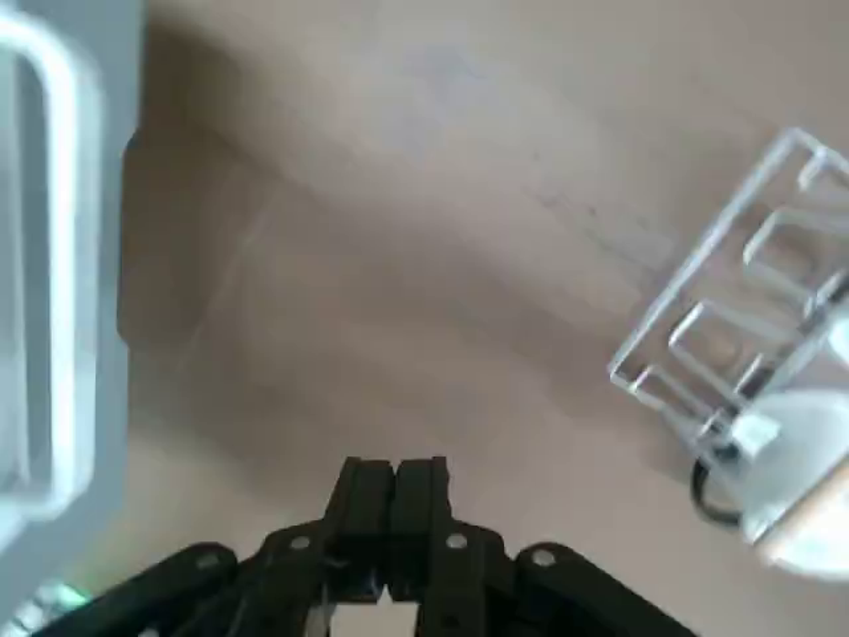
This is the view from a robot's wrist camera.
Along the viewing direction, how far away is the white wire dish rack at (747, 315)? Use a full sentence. The camera is separated from the white wire dish rack at (747, 315) by 421mm.
